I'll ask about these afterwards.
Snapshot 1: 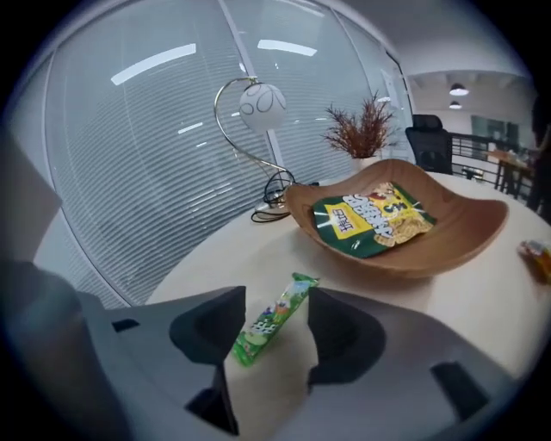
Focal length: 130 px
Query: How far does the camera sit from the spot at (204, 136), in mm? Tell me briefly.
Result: Roughly 410 mm from the viewpoint.
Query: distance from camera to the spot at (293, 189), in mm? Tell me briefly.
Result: I'd say 173 mm.
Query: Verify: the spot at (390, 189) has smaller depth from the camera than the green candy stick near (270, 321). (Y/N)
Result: N
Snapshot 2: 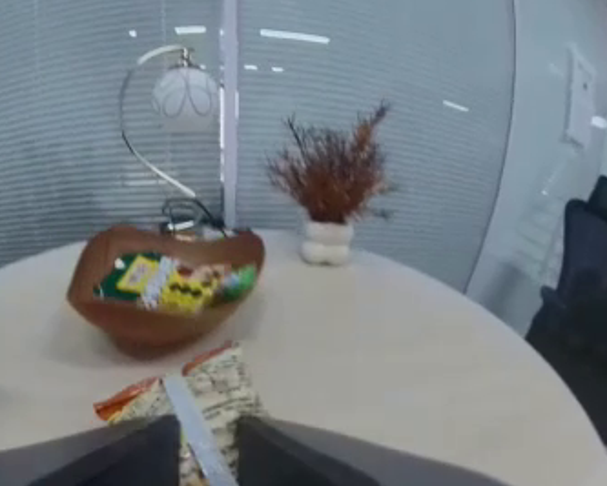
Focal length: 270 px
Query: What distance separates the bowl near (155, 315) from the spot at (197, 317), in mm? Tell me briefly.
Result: Around 37 mm, point to point.
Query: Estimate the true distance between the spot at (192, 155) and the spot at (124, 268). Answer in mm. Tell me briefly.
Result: Approximately 485 mm.
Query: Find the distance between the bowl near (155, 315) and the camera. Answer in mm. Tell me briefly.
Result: 193 mm, roughly.
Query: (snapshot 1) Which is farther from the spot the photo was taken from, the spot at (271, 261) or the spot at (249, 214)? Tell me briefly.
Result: The spot at (249, 214) is the more distant one.
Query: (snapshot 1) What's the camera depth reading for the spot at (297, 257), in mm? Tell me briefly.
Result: Roughly 188 mm from the viewpoint.
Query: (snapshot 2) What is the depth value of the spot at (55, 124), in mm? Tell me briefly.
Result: 529 mm or so.
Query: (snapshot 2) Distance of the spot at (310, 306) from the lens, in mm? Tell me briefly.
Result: Around 389 mm.
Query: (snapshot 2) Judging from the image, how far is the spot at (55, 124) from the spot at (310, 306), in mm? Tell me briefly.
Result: That's roughly 803 mm.
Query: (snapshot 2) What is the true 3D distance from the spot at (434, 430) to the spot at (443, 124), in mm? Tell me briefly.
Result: Approximately 969 mm.
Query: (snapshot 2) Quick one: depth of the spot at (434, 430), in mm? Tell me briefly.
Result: Depth: 220 mm.
